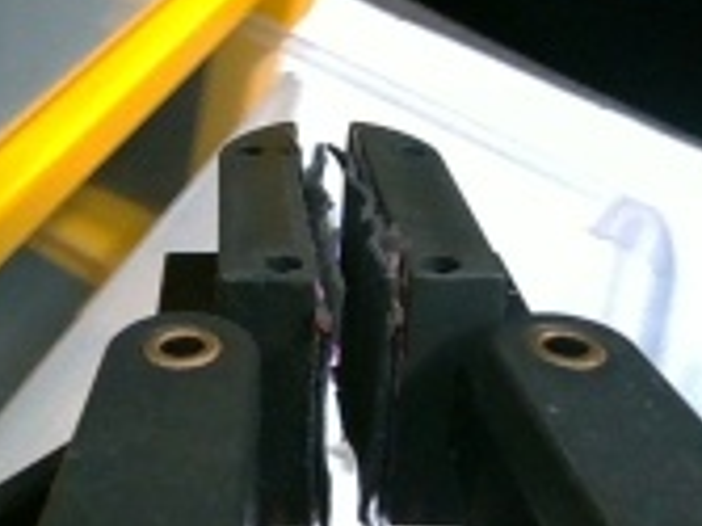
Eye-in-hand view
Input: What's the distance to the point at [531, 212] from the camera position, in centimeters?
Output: 18 centimeters
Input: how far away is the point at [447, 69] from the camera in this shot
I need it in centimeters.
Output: 52 centimeters
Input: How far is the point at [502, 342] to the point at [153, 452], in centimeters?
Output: 3 centimeters
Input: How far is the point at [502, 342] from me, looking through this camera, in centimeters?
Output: 8 centimeters
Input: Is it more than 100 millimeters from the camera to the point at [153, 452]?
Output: No
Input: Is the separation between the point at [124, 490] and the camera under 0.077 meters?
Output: Yes
